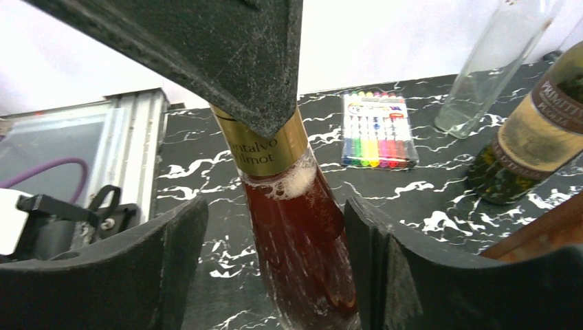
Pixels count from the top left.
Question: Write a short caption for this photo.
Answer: A gripper reaches around a reddish-brown bottle with a gold neck label on a dark marbled surface.

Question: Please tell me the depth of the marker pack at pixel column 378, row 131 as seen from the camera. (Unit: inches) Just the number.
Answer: 17.3

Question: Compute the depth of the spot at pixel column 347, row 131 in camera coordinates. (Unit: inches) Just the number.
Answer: 17.4

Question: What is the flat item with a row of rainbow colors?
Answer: It looks like a pack of colored markers or pens.

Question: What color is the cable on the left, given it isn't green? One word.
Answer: Purple

